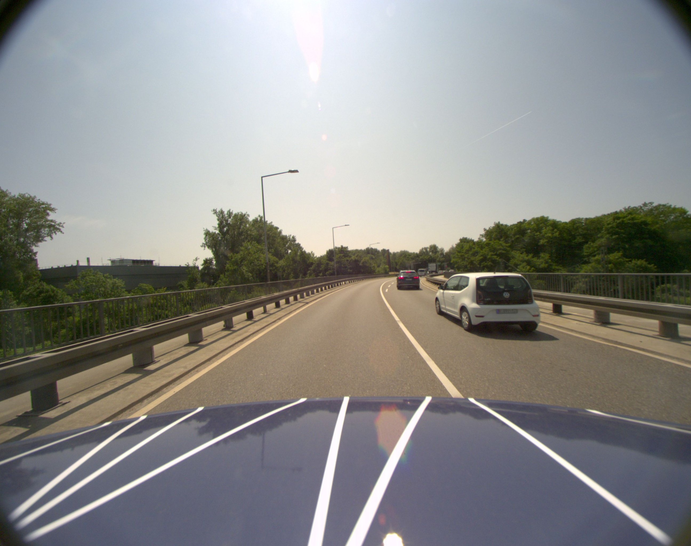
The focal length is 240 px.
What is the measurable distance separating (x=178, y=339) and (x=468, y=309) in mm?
6160

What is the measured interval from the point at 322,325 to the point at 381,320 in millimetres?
2097

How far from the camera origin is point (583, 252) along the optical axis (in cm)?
6797

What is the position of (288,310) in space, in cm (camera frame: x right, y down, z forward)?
(-256, 154, 1068)

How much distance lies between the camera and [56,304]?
4886 cm

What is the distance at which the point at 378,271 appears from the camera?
71153 millimetres

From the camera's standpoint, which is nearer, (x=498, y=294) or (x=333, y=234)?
(x=498, y=294)

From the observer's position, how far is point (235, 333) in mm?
6819

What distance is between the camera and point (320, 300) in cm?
1482

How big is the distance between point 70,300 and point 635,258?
128m

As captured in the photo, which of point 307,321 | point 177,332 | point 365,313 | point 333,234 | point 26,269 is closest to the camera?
point 177,332

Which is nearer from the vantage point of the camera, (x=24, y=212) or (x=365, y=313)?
(x=365, y=313)

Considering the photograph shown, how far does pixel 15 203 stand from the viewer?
57947 mm

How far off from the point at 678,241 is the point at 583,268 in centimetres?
3719

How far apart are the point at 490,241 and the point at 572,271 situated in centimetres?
2076

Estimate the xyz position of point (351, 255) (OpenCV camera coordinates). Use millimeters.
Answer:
(1299, -5359, 64589)

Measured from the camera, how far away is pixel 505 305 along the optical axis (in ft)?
14.9

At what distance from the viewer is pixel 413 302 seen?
510 inches

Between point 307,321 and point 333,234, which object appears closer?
point 307,321

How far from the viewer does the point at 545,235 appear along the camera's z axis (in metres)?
69.4

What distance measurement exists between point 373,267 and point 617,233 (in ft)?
208

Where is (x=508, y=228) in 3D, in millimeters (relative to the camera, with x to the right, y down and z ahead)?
(52536, -15178, 78864)

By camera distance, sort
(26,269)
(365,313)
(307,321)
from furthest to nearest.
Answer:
(26,269)
(365,313)
(307,321)
